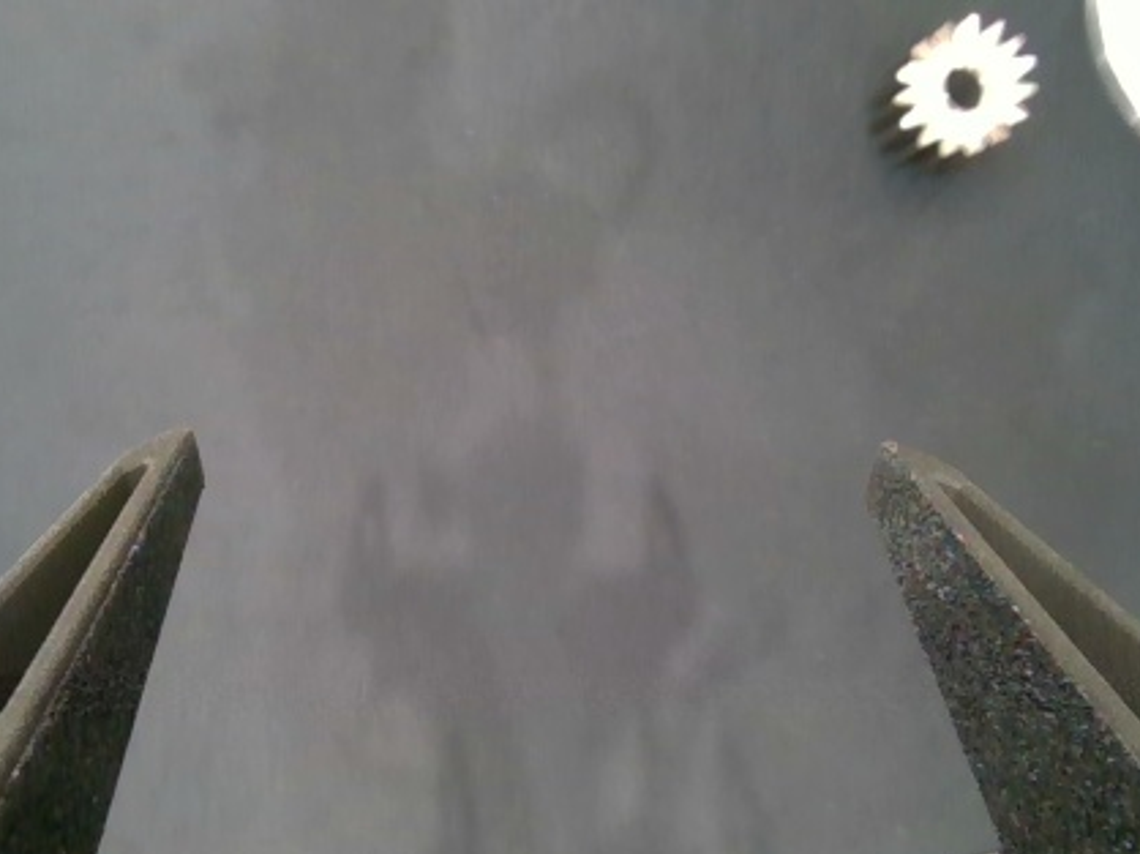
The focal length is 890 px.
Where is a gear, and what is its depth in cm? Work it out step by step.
Pixel: (961, 96)
Endpoints: (898, 87), (1035, 87)
Size in the image = 1035 - 898 = 137 px
Real size ≈ 4.4 cm
Distance from the camera = focal length × real size / size in the image = 890 × 4.4 / 137 = 28.6 cm
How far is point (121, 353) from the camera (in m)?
0.331
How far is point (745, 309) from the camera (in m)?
0.322
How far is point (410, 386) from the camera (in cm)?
33.0
